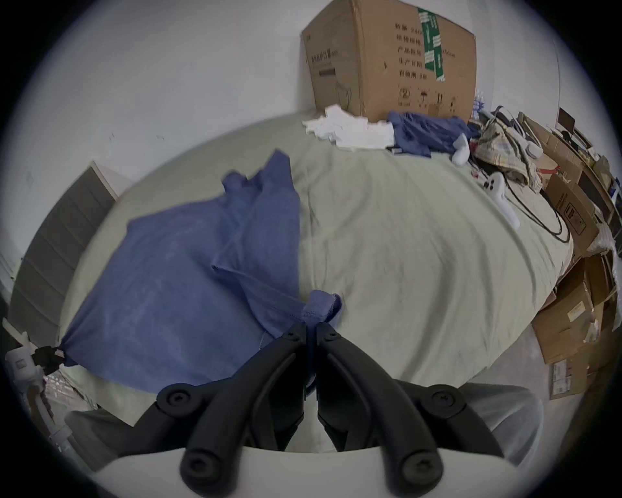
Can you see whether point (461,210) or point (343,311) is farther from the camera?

point (461,210)

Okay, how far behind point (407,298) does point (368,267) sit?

3.2 centimeters

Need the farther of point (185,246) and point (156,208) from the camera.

point (156,208)

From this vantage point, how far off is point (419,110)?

42.4 centimeters

